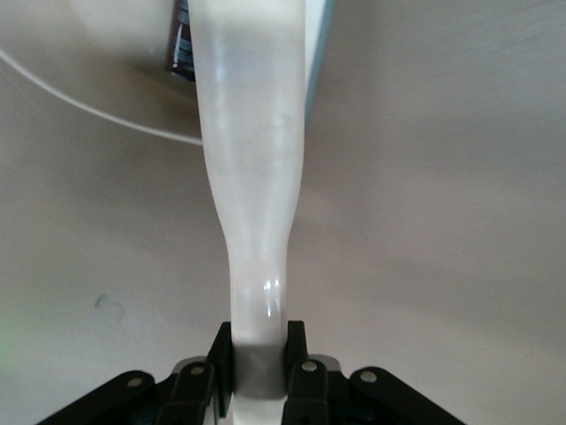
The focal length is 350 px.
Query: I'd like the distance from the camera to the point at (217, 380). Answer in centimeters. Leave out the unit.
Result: 12.2
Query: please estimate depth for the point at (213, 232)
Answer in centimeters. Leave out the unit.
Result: 24.3
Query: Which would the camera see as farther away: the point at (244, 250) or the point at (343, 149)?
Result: point at (343, 149)
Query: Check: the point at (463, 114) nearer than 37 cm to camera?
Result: yep
